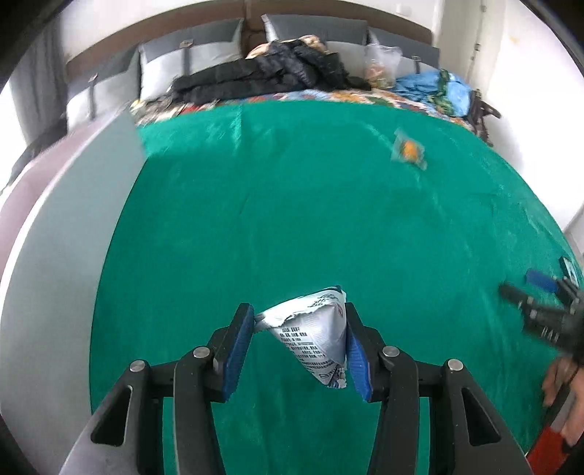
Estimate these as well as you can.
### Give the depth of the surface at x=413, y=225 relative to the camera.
0.22 meters.

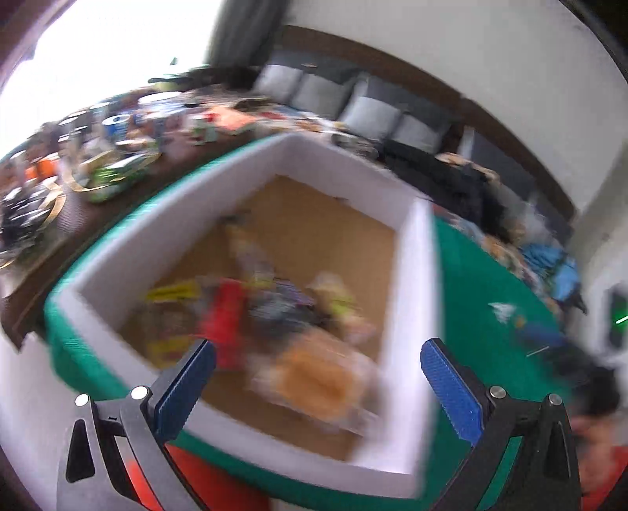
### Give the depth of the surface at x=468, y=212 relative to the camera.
0.96 meters.

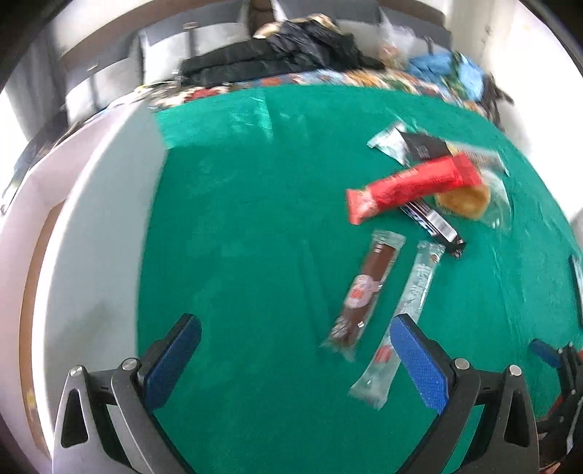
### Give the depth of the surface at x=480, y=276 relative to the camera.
0.18 meters.

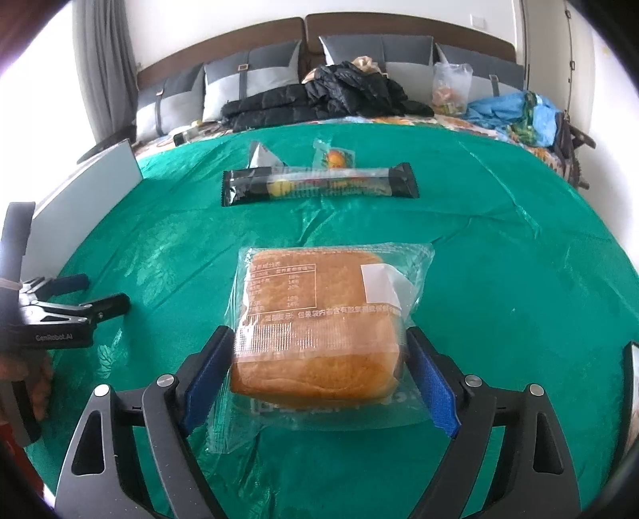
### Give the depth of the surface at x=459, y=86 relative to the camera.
0.79 meters.

